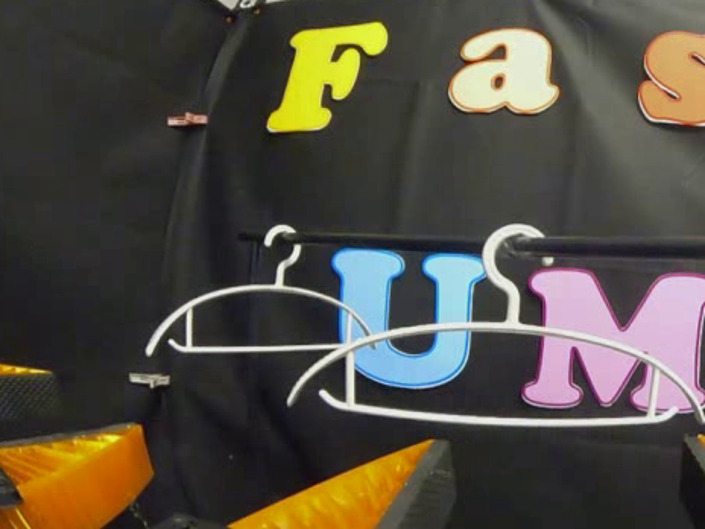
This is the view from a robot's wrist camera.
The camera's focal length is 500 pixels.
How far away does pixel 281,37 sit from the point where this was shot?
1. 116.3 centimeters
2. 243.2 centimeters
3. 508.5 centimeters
1.

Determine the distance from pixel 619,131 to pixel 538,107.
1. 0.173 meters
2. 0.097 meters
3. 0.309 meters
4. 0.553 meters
1.

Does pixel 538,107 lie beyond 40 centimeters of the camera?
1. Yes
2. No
1.

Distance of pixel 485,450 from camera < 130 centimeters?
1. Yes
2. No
1.

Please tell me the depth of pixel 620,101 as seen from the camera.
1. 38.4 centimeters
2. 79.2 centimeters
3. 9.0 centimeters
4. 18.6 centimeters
2.

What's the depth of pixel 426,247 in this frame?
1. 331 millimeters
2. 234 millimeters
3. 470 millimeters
3.

